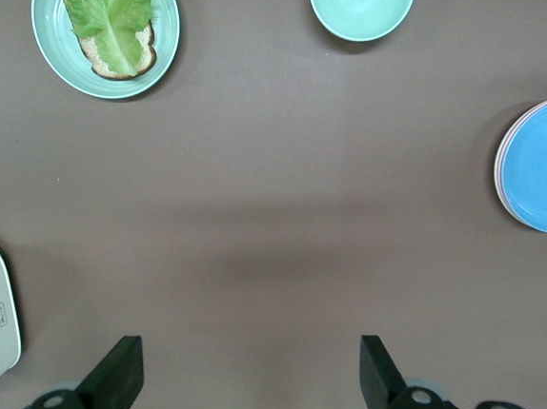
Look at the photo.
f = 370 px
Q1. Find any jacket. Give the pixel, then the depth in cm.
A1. not in frame

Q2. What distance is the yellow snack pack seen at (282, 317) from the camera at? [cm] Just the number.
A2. yellow snack pack not visible

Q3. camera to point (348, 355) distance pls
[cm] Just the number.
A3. 61.6

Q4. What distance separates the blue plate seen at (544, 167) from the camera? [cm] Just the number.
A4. 53.8

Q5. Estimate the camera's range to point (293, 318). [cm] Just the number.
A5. 60.4

